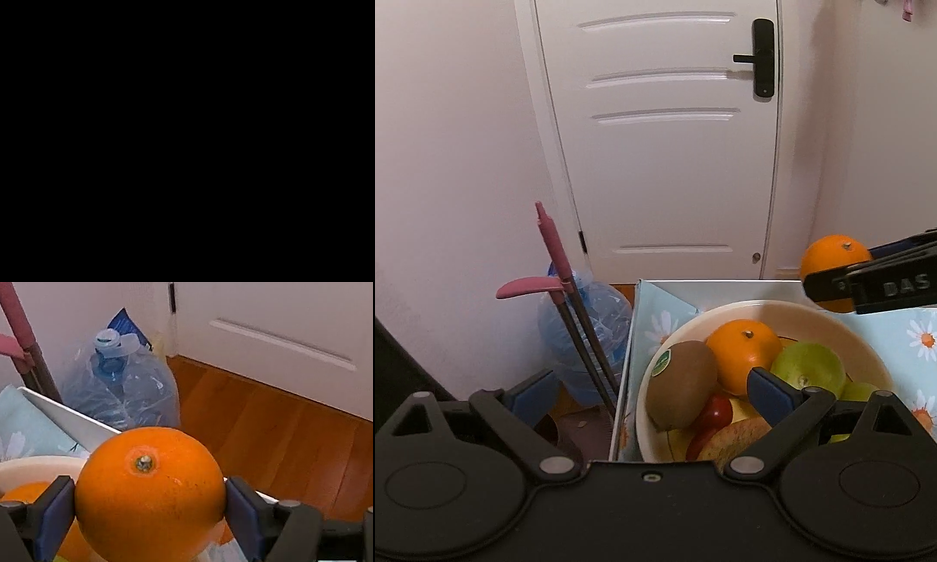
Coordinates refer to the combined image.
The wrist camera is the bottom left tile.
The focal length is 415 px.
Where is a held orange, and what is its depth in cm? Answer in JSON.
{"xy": [150, 500], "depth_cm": 12.0}
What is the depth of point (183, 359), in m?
1.506
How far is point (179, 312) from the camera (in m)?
1.370
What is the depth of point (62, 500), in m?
0.120
